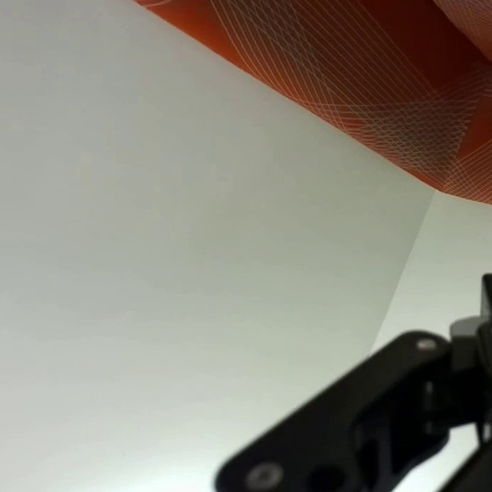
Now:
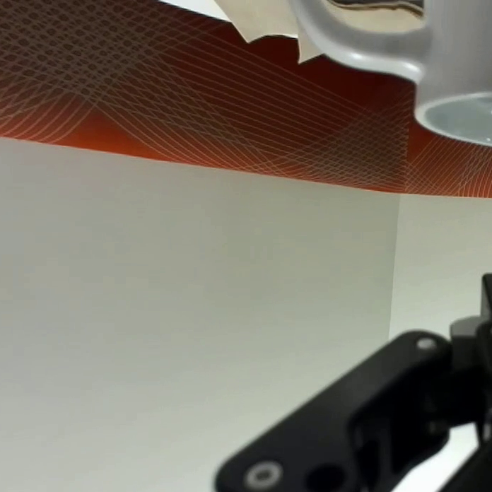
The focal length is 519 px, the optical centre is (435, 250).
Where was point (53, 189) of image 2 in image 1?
[128, 57]
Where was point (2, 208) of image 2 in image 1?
[77, 54]
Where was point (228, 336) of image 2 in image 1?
[233, 267]
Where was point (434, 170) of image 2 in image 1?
[479, 173]
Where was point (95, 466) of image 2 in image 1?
[62, 345]
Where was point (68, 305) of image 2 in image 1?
[99, 173]
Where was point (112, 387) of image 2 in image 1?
[107, 271]
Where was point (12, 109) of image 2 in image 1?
out of view
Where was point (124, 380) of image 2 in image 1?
[122, 269]
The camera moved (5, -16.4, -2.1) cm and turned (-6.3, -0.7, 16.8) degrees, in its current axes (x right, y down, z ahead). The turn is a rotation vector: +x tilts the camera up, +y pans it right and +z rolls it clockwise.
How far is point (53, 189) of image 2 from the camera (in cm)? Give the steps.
Match in image 1: (128, 57)
Lens distortion: small
Without the rotation = (128, 57) rotated by (6.3, 0.7, -16.8) degrees = (73, 93)
Parallax in y = 93 − 189 = -96 px
Pixels from centre = 93 − 250 = -157 px
Depth = (focal length × move down − pixels from centre × move ahead) ÷ parallax = (519 × (-16.4) − (-157) × (-2.1)) ÷ (-96) = (-8511.6 − 329.7) ÷ (-96) = -8841.3 ÷ (-96) = 92.1 cm
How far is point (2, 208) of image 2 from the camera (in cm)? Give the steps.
Match in image 1: (77, 54)
Lens distortion: small
Without the rotation = (77, 54) rotated by (6.3, 0.7, -16.8) degrees = (22, 106)
Parallax in y = 106 − 208 = -102 px
Pixels from centre = 106 − 250 = -144 px
Depth = (focal length × move down − pixels from centre × move ahead) ÷ parallax = (519 × (-16.4) − (-144) × (-2.1)) ÷ (-102) = (-8511.6 − 302.4) ÷ (-102) = -8814 ÷ (-102) = 86.4 cm
